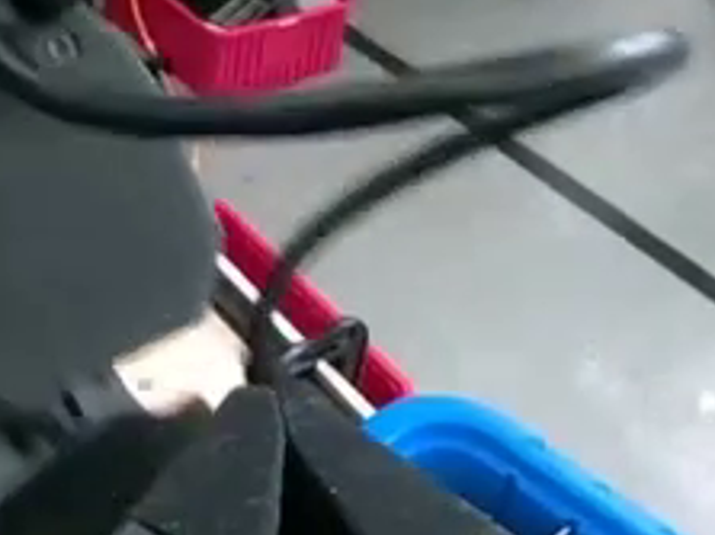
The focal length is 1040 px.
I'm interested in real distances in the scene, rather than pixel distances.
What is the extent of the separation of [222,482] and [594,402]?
197.9 centimetres

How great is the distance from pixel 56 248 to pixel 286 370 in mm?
603

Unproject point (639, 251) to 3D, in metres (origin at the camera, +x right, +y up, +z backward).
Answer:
(0.594, 0.036, -2.369)

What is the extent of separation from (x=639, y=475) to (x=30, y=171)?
1.84 metres

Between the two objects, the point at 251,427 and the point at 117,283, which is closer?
the point at 251,427

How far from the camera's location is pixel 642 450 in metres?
1.93

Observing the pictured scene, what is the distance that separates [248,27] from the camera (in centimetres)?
245.5

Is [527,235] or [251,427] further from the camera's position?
[527,235]

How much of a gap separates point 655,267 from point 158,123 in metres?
2.27

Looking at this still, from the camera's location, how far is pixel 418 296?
212.9cm

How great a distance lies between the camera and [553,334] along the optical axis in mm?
2113

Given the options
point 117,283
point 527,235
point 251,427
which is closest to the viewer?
point 251,427

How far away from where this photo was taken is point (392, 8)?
9.908 feet

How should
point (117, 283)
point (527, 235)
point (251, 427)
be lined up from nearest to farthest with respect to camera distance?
point (251, 427) < point (117, 283) < point (527, 235)

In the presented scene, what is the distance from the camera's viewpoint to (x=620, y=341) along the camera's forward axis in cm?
213.3

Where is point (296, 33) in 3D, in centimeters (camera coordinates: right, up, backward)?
(-15.5, 56.8, -251.5)

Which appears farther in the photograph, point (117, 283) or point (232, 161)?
point (232, 161)

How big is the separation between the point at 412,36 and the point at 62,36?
110.43 inches

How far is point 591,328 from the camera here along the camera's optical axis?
2150 millimetres

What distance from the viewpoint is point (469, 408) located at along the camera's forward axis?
1.613 feet

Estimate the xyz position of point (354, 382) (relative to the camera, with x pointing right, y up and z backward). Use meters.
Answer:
(-0.006, -0.088, -0.803)

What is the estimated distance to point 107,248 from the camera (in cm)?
16.4

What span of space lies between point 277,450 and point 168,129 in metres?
0.09
